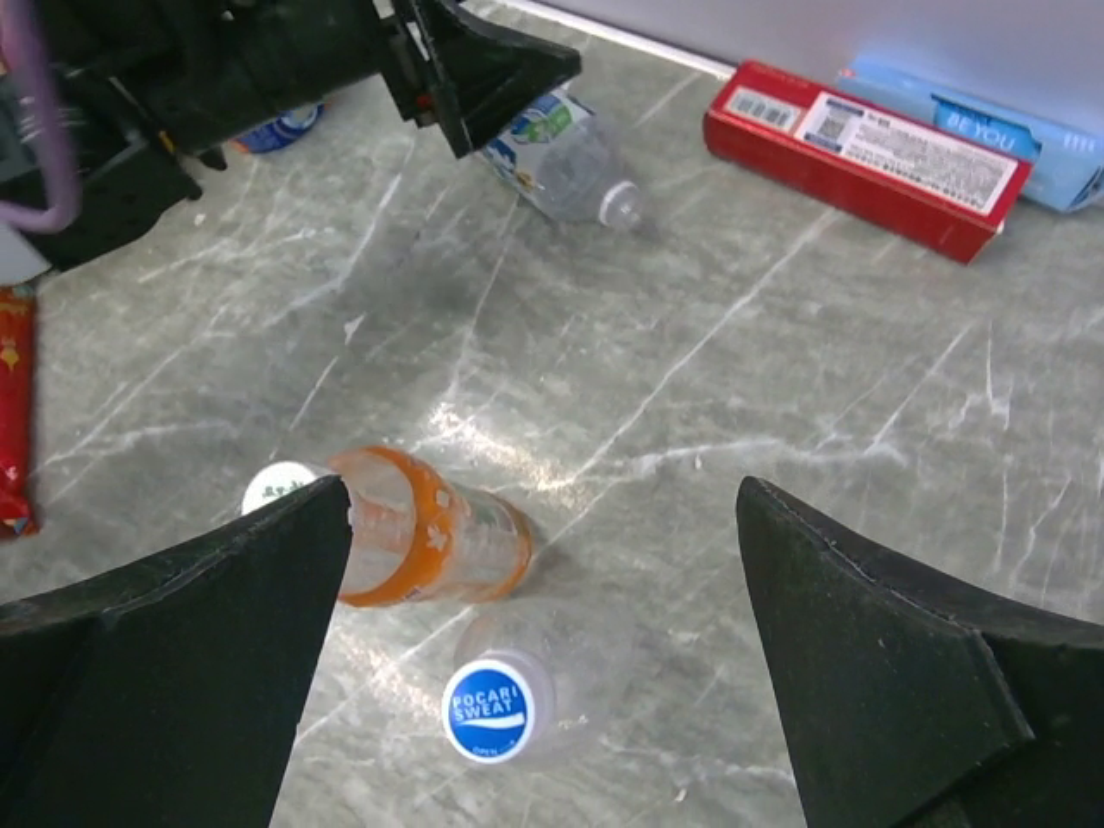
Which has the narrower real-world width, the white cap at 501,697 or the red box at 937,188? -> white cap
Which way, left or right, should the red box at 937,188 be dragged across the image to reach the white cap at 501,697? -> left
Does moving the white cap at 501,697 to where the red box at 937,188 is mean moving it farther from the camera or closer to the camera? -> farther
Picture-wise, does getting the white cap at 501,697 to the red box at 937,188 require moving it down or up? -> up
